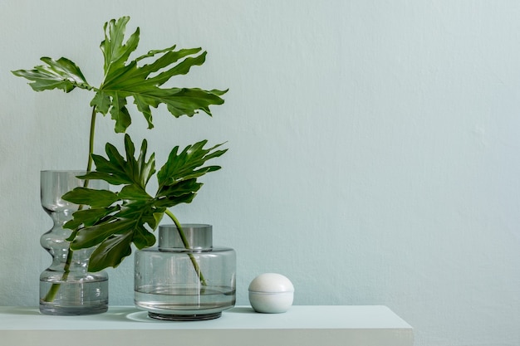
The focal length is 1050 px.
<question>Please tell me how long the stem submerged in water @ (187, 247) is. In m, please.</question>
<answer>About 0.14 metres</answer>
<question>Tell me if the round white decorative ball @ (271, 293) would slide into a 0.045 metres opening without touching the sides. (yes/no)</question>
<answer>No</answer>
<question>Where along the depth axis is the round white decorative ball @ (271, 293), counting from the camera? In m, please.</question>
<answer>About 1.83 metres</answer>
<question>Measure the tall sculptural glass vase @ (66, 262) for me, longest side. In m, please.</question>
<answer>About 0.25 metres</answer>
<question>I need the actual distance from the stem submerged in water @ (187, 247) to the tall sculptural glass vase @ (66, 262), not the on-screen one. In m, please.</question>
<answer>About 0.22 metres</answer>
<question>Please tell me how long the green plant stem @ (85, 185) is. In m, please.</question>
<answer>About 0.34 metres</answer>
